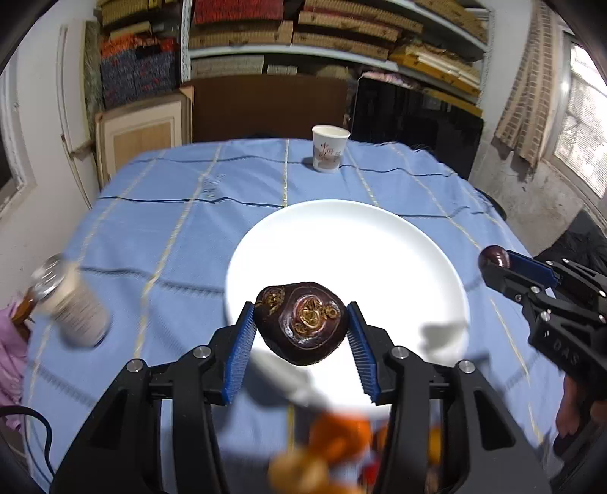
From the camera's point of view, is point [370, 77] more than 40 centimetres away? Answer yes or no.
yes
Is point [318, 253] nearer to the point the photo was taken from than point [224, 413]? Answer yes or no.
no
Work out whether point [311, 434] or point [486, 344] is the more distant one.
point [486, 344]
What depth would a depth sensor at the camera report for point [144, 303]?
20.6 centimetres
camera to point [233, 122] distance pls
106.3 centimetres
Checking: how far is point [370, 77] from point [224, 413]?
138.3 centimetres
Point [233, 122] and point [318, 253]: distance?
110.4 centimetres
